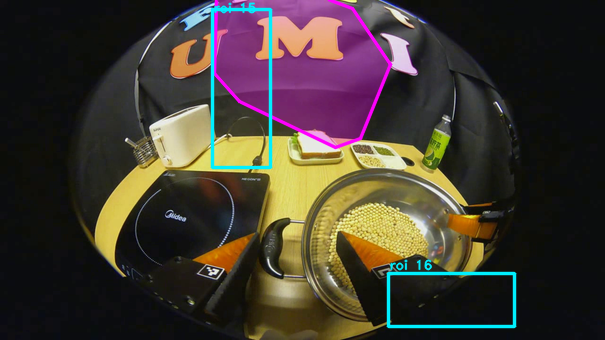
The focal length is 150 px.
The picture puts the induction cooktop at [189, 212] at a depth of 16.8 cm.
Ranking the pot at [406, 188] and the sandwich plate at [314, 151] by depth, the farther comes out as the sandwich plate.
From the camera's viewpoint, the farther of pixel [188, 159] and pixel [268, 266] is pixel [188, 159].
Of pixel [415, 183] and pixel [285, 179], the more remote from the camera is pixel [285, 179].
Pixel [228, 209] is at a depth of 18.4 cm.
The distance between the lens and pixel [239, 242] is 11.5 cm.
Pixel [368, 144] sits 44.4 cm from the camera.
